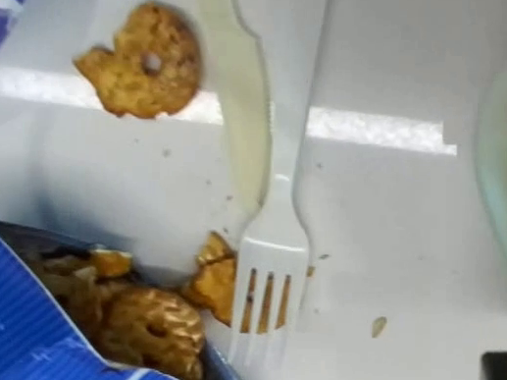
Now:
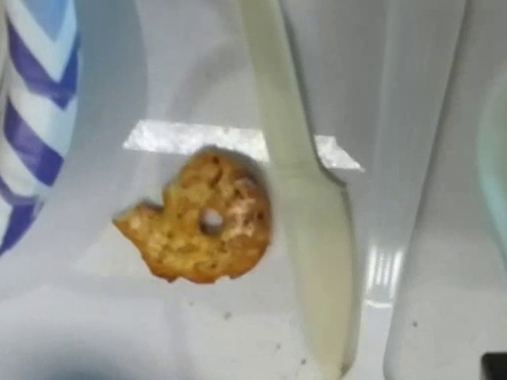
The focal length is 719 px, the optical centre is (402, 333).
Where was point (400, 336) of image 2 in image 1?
[307, 175]
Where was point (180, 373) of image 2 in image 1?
[127, 204]
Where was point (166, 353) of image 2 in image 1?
[115, 186]
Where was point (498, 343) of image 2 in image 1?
[387, 184]
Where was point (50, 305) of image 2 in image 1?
[20, 138]
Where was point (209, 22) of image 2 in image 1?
out of view
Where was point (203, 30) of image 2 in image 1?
out of view
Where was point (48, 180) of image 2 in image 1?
out of view
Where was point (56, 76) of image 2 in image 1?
out of view
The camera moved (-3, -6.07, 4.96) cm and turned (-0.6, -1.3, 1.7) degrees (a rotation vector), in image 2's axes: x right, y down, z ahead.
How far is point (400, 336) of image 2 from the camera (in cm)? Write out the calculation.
In image 1: (307, 175)
Lens distortion: small
With the camera's turn undone = (307, 175) rotated by (0.6, 1.3, -1.7) degrees = (319, 170)
Shift in y = 170 − 336 = -166 px
Pixels from centre = 170 − 333 = -163 px
Depth = (focal length × move down − pixels from centre × move ahead) / shift = (719 × (-6.07) − (-163) × 4.96) / (-166) = (-4364.33 − (-808.48)) / (-166) = -3555.85 / (-166) = 21.4 cm
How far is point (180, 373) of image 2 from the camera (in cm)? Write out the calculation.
In image 1: (127, 204)
Lens distortion: small
With the camera's turn undone = (127, 204) rotated by (0.6, 1.3, -1.7) degrees = (141, 205)
Shift in y = 205 − 373 = -168 px
Pixels from centre = 205 − 333 = -128 px
Depth = (focal length × move down − pixels from centre × move ahead) / shift = (719 × (-6.07) − (-128) × 4.96) / (-168) = (-4364.33 − (-634.88)) / (-168) = -3729.45 / (-168) = 22.2 cm
